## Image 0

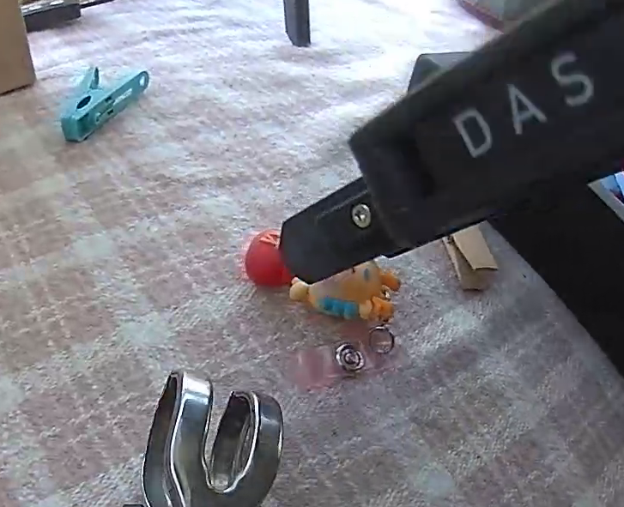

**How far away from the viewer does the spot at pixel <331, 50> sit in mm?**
369 mm

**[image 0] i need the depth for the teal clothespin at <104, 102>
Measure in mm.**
245 mm

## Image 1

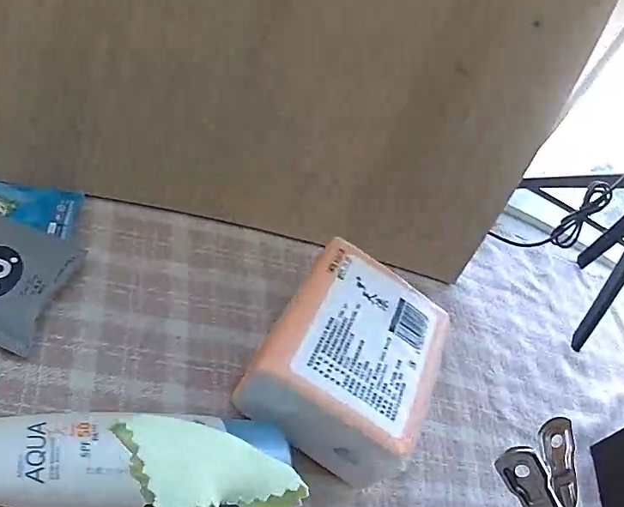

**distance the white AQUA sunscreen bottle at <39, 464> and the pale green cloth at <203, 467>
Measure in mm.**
98 mm

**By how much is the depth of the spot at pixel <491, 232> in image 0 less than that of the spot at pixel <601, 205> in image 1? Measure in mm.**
167 mm

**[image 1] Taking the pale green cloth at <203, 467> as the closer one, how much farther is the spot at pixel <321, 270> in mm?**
161 mm

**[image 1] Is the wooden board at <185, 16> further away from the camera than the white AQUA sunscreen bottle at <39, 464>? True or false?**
True

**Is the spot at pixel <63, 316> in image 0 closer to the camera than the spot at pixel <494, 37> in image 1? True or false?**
True

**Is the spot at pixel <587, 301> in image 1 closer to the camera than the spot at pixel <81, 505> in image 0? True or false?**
False

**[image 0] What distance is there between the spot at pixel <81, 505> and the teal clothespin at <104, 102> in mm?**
193 mm

